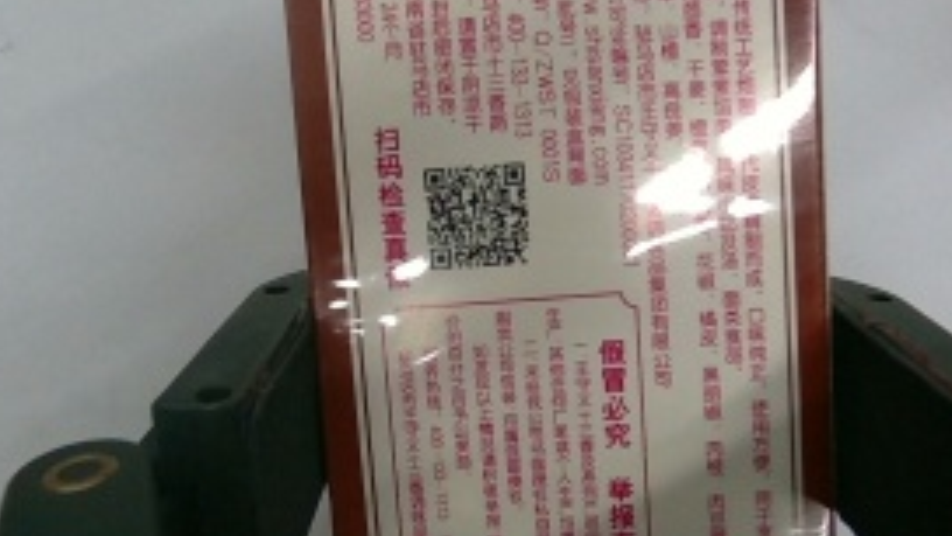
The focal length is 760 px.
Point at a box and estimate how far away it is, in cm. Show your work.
Position in the image: (551, 36)
Edges: (316, 287), (823, 269)
Apparent size = sqrt((823 - 316)^2 + (287 - 269)^2) = 507 px
Real size: about 5.1 cm
Distance from the camera = focal length * real size / apparent size = 760 * 5.1 / 507 = 7.6 cm
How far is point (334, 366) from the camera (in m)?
0.078
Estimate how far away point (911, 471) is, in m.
0.073
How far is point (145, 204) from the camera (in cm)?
15.1
